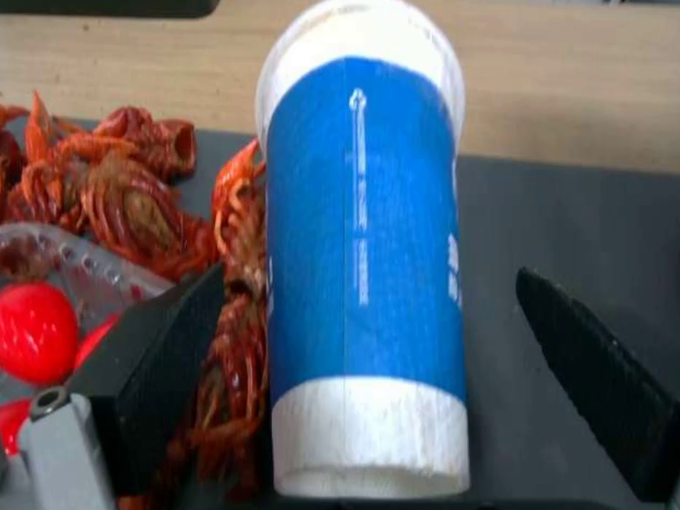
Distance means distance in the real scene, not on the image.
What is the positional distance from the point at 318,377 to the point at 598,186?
0.214 m

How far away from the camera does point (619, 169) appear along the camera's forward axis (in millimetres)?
225

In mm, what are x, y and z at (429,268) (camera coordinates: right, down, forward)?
(25, 3, 99)

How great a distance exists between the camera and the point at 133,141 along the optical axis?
0.192 meters

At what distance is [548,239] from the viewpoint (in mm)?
191

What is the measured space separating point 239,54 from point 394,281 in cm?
28.7

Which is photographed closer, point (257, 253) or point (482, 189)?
point (257, 253)

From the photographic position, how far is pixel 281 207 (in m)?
0.117

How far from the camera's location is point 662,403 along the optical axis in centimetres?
7.0

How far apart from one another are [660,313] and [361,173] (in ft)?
0.527

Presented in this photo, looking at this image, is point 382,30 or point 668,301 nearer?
point 382,30

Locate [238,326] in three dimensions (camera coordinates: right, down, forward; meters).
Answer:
(-0.037, 0.020, 0.130)

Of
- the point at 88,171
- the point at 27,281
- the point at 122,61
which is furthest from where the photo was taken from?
the point at 122,61

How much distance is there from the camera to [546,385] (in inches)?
5.70

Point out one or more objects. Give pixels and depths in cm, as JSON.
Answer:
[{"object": "red crayfish shells", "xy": [120, 193], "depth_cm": 16.5}, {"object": "blue paper cup", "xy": [363, 235], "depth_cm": 9.9}]

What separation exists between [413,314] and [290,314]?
1.39 inches

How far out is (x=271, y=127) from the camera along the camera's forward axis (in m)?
0.130

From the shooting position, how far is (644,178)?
219mm
